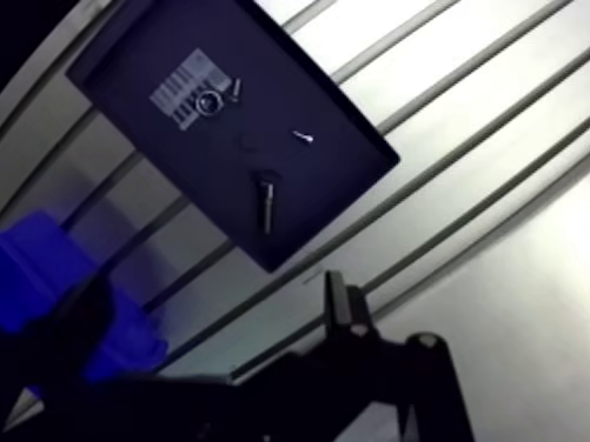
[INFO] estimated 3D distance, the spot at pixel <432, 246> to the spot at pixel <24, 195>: 35 centimeters
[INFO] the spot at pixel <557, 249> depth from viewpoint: 35 centimeters
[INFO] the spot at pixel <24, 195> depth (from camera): 34 centimeters
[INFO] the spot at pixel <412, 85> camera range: 31 centimeters
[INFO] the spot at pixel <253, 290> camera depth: 37 centimeters
